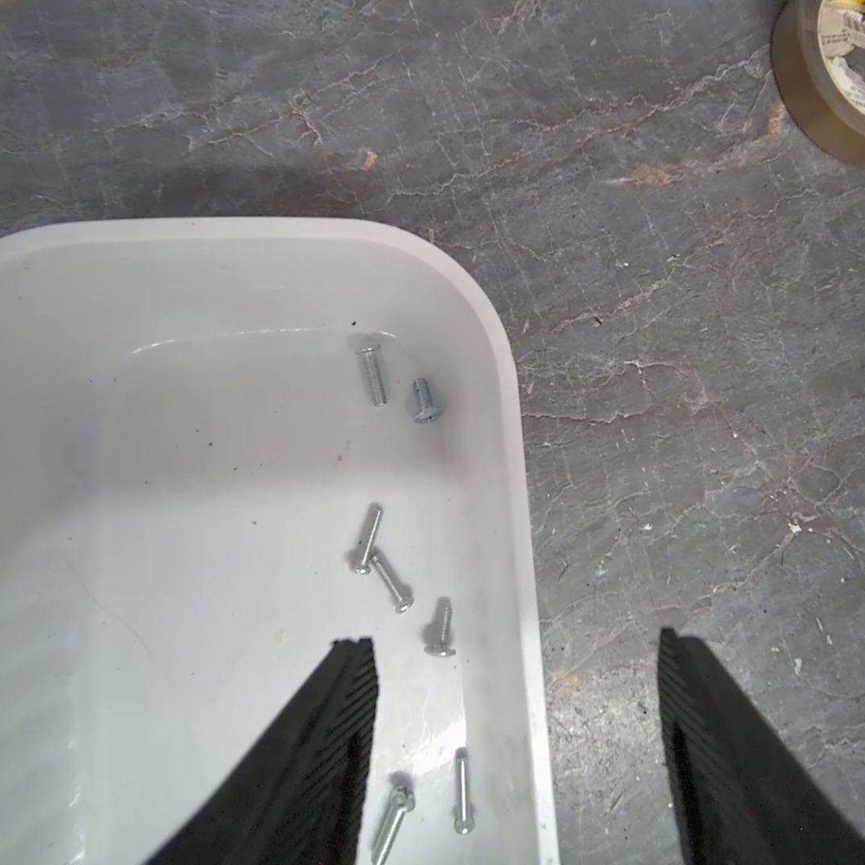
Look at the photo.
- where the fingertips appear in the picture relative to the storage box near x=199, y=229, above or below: below
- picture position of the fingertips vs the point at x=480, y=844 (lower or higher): higher
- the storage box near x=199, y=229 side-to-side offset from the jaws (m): 0.08 to the left
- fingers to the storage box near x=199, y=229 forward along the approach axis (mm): 85
